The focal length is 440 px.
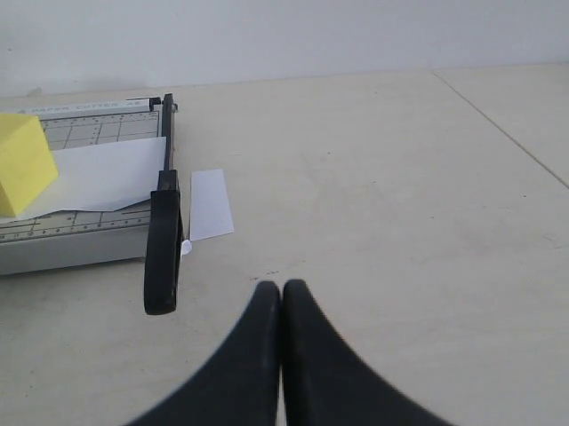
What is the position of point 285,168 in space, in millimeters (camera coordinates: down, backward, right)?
(-22, -479, 6)

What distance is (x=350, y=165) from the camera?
1.578 feet

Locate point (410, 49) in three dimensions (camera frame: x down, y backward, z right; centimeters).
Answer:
(-21.4, -68.0, 20.0)

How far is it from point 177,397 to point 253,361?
1.6 cm

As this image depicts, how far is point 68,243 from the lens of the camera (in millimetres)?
342

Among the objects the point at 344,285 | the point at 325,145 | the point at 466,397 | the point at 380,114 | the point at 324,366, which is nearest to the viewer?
the point at 324,366

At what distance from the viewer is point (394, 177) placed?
0.463 metres

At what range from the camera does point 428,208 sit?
0.421 m

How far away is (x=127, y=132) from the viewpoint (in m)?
0.466

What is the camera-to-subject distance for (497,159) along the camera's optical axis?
1.605 ft

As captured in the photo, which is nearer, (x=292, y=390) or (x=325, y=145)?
(x=292, y=390)

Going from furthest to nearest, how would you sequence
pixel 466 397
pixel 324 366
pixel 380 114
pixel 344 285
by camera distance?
1. pixel 380 114
2. pixel 344 285
3. pixel 466 397
4. pixel 324 366

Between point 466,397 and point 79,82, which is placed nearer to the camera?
point 466,397

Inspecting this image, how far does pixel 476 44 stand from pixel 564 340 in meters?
0.520

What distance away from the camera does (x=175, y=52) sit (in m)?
0.626

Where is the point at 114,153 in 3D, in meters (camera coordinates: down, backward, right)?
(-0.034, -0.430, -0.161)

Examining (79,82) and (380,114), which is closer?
(380,114)

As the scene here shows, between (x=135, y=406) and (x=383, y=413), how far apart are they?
255 millimetres

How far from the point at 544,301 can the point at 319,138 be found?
0.285m

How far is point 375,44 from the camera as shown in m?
0.666

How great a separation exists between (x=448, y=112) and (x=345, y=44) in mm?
186

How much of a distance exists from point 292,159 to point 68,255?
0.245m

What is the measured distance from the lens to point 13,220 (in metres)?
0.352
